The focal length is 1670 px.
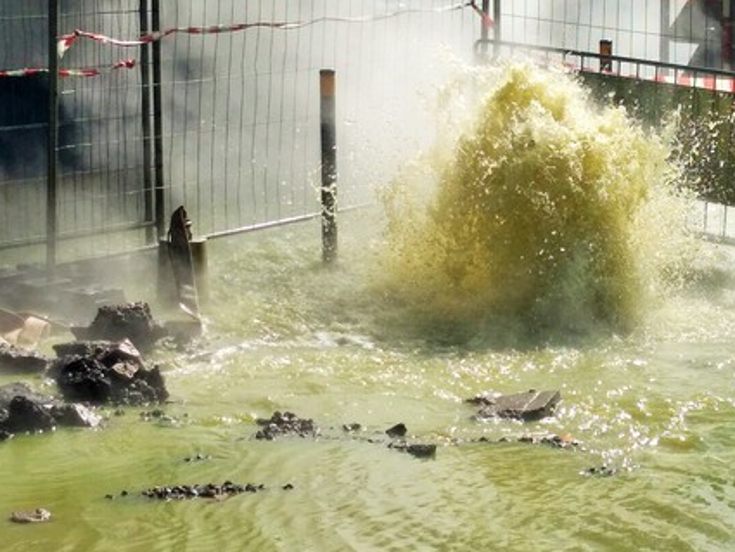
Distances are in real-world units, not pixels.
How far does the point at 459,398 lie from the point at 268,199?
15.0 feet

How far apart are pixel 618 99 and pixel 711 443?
373 cm

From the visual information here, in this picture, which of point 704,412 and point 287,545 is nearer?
point 287,545

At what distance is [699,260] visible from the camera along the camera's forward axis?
9115mm

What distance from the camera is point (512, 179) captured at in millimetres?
8290

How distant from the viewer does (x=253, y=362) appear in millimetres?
7543

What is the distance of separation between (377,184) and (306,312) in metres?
1.33

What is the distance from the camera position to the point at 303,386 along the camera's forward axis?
715cm

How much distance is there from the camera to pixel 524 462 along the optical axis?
6160 millimetres

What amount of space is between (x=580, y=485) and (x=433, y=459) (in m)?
0.60

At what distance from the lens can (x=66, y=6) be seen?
1164 centimetres

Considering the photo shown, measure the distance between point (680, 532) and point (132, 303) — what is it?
3297 mm

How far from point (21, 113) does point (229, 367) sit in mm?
3865

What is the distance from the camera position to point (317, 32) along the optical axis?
14301mm

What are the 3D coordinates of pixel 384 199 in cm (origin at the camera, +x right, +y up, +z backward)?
(9, 41, -909)

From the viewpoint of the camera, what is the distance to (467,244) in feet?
27.9

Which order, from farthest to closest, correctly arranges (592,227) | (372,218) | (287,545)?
(372,218) → (592,227) → (287,545)

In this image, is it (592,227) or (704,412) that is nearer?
(704,412)

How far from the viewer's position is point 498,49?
10358 mm

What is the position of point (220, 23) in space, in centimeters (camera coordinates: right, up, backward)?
(-116, 200, -1324)

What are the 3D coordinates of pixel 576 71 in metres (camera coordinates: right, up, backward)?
(1.21, 1.18, -9.58)

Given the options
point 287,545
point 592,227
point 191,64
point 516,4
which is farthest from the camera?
point 516,4

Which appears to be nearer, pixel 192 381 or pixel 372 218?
pixel 192 381
